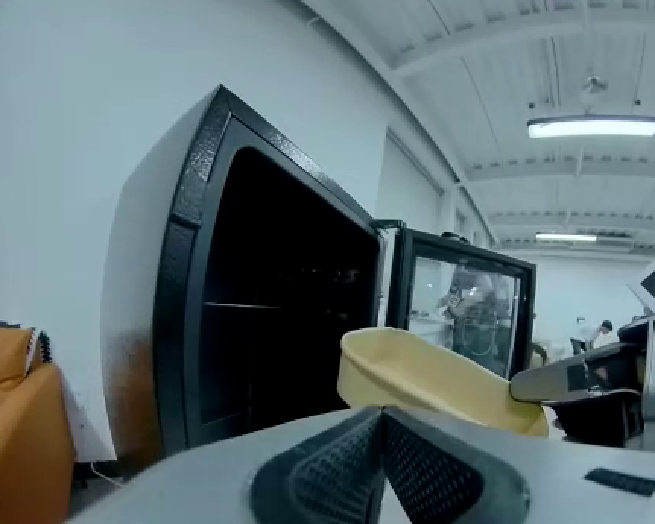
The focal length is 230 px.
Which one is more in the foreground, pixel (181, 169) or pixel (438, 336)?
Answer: Pixel (181, 169)
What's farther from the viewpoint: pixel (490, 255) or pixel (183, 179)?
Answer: Pixel (490, 255)
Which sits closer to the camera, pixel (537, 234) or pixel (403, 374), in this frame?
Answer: Pixel (403, 374)
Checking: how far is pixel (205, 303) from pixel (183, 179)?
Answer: Approx. 37.3 cm
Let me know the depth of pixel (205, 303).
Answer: Approx. 45.6 cm
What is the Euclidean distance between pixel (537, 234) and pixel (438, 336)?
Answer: Approx. 474.3 cm
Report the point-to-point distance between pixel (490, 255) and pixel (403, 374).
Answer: Approx. 35.9 cm
